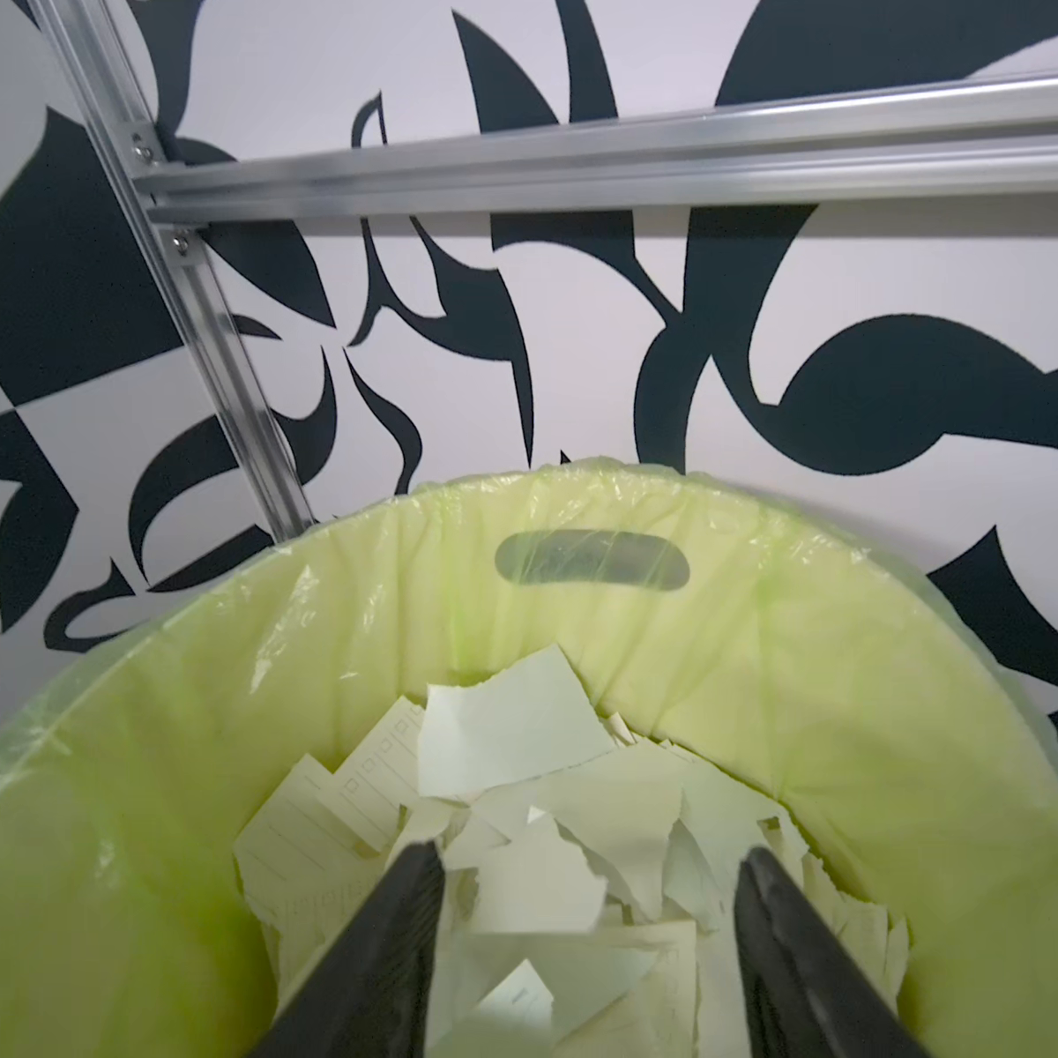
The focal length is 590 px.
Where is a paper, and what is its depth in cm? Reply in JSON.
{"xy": [509, 729], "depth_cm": 26.7}
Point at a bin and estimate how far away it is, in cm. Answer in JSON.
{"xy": [762, 641], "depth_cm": 24.1}
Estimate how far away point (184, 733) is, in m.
0.20
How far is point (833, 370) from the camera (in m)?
0.28
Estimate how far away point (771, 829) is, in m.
0.25
